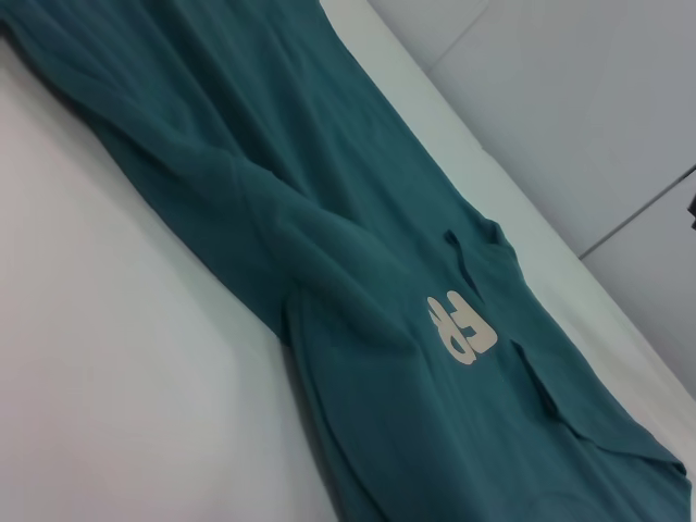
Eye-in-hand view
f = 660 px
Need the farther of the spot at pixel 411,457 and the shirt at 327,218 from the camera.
the shirt at 327,218
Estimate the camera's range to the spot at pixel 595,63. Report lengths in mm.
935mm
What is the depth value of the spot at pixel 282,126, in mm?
451mm
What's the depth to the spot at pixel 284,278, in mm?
295mm
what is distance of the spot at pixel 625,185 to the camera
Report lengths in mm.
912mm
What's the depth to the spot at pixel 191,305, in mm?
264mm
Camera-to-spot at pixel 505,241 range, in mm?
605mm
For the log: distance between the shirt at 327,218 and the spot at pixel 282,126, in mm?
163mm
